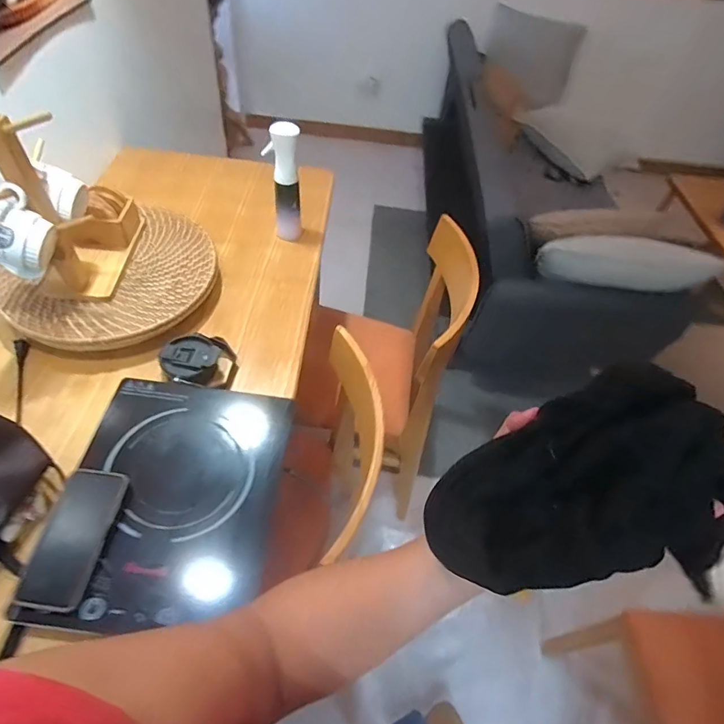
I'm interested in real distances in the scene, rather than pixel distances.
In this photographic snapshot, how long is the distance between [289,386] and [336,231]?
1369 millimetres

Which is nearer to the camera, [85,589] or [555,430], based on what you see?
[555,430]

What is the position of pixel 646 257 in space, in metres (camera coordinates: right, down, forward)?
(0.764, -0.277, 1.262)

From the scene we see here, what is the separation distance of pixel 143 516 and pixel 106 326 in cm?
35.2

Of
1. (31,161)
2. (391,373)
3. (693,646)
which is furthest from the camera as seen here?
(391,373)

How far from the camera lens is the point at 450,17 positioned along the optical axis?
7.606 ft

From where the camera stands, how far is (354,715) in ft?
3.366

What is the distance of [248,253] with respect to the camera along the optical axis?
975mm

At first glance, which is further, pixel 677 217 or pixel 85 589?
pixel 677 217

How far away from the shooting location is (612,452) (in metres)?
0.288

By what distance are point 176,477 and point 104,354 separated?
311mm

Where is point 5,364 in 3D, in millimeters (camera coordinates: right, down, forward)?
(-609, 5, 716)

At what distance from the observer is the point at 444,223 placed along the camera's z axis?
1.047m

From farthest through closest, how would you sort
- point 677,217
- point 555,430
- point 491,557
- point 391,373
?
point 677,217 → point 391,373 → point 555,430 → point 491,557

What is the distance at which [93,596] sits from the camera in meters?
0.487

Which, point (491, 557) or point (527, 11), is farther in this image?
point (527, 11)

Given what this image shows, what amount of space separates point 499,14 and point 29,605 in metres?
2.855

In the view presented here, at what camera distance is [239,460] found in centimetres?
63.5

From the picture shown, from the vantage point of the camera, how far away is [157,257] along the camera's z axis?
0.855m

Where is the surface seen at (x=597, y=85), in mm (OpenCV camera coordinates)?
(1160, -1371, 2354)

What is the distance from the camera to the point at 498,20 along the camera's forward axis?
2.285m

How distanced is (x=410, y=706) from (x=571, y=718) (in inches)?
15.25

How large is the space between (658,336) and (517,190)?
2.635 feet
